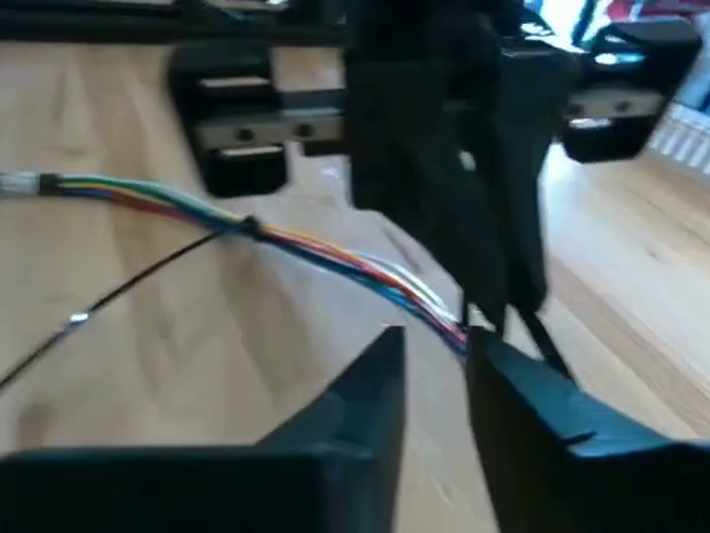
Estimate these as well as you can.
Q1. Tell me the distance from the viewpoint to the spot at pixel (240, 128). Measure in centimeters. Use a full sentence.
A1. The camera is separated from the spot at pixel (240, 128) by 16.4 cm.

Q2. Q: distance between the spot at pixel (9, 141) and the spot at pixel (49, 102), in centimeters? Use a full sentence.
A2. distance from the spot at pixel (9, 141) to the spot at pixel (49, 102) is roughly 6.4 cm

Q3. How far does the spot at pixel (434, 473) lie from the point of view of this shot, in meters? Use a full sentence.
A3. The spot at pixel (434, 473) appears at a camera distance of 0.188 m.

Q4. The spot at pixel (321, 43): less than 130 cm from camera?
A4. Yes.

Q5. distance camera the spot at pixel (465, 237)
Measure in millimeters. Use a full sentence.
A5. From the lens, the spot at pixel (465, 237) is about 129 mm away.

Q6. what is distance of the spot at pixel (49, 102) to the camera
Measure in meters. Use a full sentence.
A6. From the viewpoint of this photo, the spot at pixel (49, 102) is 0.381 m away.

